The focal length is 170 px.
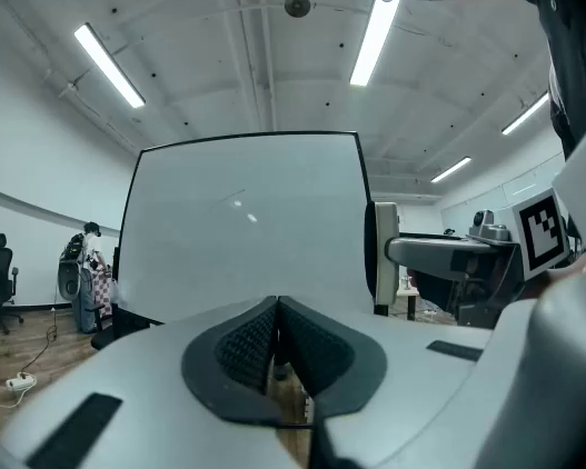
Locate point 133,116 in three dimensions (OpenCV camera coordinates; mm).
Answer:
(-2841, -2126, 1784)

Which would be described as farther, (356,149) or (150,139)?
(150,139)

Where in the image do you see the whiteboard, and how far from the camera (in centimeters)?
[247, 230], 66.9 centimeters

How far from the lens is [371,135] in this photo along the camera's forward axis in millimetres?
3344

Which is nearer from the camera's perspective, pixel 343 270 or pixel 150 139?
pixel 343 270

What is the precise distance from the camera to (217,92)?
1.95 metres

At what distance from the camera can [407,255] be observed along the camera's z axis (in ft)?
0.50

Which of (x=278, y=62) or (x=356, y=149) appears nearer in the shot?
(x=356, y=149)

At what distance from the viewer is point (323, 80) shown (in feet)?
6.72

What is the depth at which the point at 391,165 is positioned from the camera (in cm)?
428.7

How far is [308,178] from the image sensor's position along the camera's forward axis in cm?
71.6

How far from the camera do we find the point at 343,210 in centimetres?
69.5

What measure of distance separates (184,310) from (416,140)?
17.062 ft

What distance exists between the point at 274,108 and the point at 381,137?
8.615 ft

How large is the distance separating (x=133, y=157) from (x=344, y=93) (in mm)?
4640

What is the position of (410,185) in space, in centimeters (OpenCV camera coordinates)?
(365.2, -143.1, 456.2)

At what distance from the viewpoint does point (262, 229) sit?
672 millimetres

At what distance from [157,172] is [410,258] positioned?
1078mm
